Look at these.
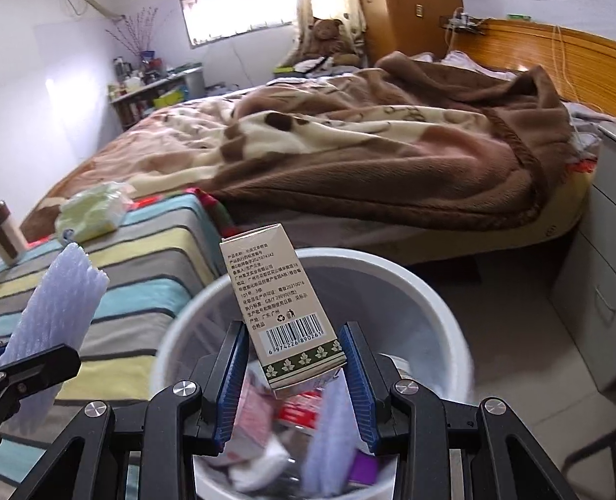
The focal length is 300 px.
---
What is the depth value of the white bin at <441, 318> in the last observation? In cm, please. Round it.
21
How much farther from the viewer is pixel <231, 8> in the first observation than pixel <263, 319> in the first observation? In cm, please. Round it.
181
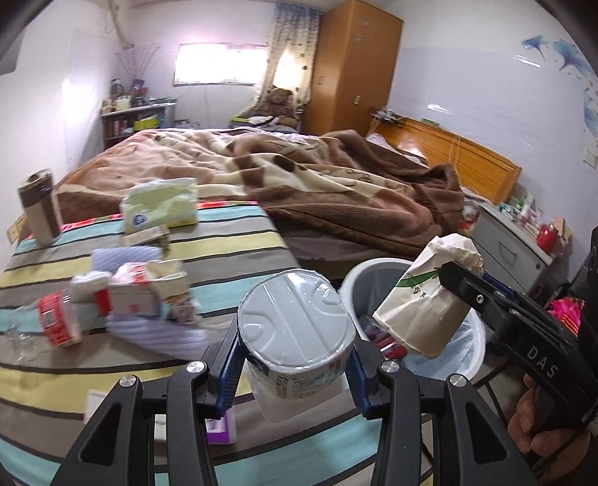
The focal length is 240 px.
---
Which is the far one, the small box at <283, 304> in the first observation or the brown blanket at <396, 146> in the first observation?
brown blanket
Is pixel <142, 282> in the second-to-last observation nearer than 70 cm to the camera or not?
Yes
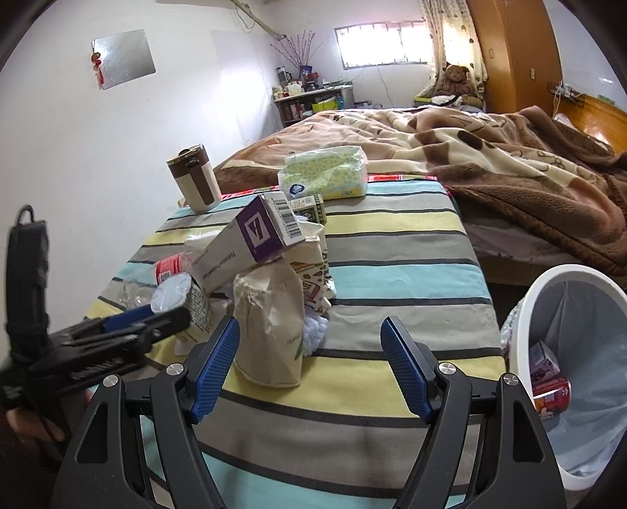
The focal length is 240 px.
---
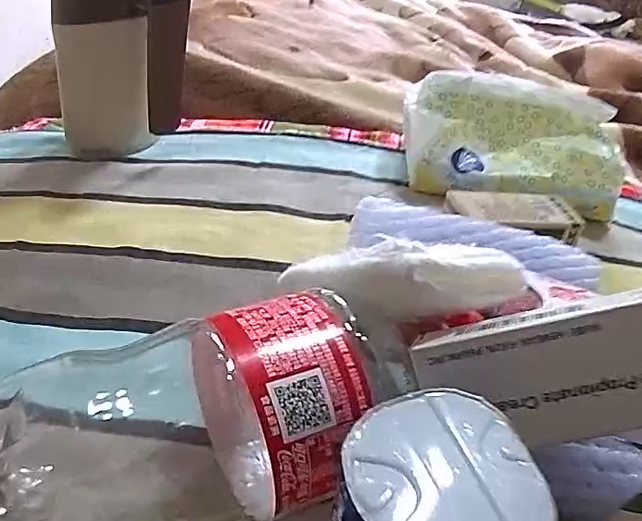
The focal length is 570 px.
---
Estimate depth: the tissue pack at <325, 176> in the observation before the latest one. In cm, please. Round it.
35
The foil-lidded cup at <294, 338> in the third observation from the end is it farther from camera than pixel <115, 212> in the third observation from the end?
No
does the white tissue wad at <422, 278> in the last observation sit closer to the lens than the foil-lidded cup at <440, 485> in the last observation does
No
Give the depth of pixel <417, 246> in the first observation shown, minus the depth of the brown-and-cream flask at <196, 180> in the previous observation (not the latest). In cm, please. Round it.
15
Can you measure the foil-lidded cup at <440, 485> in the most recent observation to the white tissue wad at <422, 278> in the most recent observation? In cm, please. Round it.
6
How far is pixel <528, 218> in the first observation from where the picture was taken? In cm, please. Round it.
47
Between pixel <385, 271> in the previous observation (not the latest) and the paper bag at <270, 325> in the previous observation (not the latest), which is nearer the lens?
paper bag at <270, 325> in the previous observation (not the latest)
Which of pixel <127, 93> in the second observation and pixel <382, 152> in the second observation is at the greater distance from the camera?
pixel <127, 93> in the second observation
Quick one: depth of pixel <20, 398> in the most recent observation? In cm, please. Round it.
19
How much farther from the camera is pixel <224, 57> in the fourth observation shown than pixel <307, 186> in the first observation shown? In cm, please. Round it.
10
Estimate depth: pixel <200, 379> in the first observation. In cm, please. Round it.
8
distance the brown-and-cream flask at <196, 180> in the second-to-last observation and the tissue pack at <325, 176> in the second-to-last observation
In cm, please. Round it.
24
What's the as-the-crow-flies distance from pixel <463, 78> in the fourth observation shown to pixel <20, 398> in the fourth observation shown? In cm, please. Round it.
30
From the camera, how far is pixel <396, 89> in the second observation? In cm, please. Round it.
175
